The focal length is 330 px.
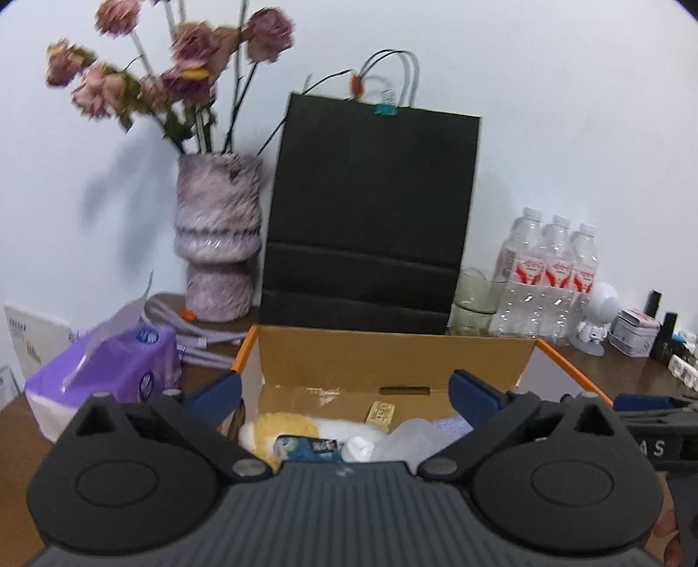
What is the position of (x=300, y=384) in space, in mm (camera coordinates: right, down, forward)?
(-49, 98, 337)

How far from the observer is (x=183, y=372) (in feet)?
1.081

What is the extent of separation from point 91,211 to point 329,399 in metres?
0.631

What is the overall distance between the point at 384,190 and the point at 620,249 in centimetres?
53.5

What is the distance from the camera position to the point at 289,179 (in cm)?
38.8

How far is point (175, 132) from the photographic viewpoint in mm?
353

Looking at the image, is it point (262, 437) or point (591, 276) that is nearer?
point (262, 437)

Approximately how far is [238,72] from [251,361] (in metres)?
0.326

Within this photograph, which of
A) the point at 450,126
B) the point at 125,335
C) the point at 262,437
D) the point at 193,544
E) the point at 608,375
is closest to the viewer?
the point at 193,544

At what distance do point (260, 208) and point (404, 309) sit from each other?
25.4 centimetres

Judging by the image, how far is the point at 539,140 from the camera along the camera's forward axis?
0.448 meters

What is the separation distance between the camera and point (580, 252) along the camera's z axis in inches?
18.35

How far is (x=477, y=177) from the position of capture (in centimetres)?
48.0

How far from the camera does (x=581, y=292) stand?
0.469m

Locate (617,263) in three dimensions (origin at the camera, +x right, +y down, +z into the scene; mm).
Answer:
(569, -62, 505)

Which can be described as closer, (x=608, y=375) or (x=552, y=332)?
(x=608, y=375)

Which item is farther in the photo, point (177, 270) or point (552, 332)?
point (177, 270)

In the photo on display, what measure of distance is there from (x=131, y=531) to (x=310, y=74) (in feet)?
1.836

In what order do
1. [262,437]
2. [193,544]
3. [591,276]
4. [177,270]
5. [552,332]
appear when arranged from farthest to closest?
[177,270] > [552,332] > [591,276] > [262,437] > [193,544]

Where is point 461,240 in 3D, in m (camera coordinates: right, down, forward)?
(0.147, -0.066, 0.393)

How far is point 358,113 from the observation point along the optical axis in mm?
373

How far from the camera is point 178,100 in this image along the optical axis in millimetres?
292

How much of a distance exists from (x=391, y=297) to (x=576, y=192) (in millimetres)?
417
